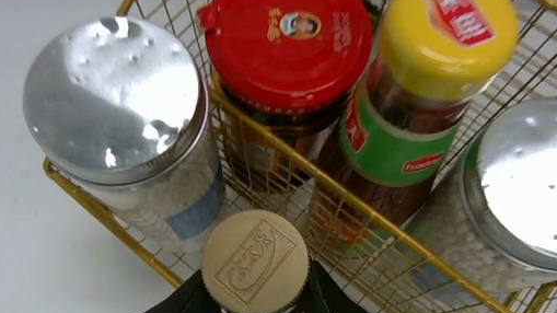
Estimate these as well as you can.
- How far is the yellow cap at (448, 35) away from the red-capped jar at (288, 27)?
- 0.076 m
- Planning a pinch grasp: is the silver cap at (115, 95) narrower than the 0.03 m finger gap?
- no
